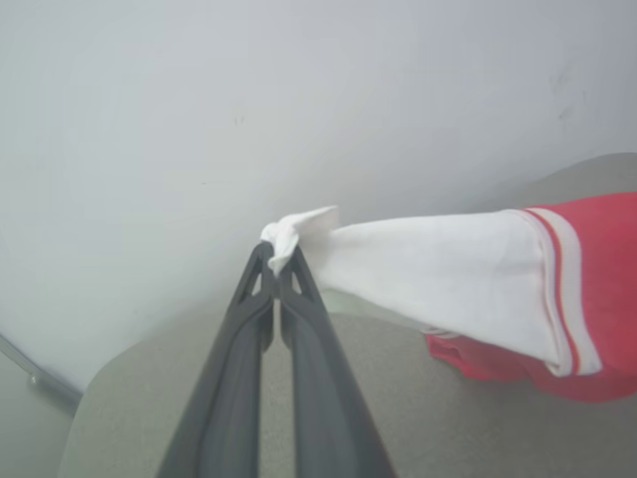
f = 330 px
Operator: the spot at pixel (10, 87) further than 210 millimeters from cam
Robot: yes
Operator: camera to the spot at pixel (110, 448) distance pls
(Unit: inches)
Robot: 14.9 inches.
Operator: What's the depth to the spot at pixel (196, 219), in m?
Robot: Maybe 0.615 meters.
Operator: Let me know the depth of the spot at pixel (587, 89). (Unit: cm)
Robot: Maybe 77.7 centimeters.
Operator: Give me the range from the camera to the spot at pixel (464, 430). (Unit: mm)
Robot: Looks like 318 millimeters.
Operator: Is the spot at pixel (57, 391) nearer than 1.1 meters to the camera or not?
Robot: yes
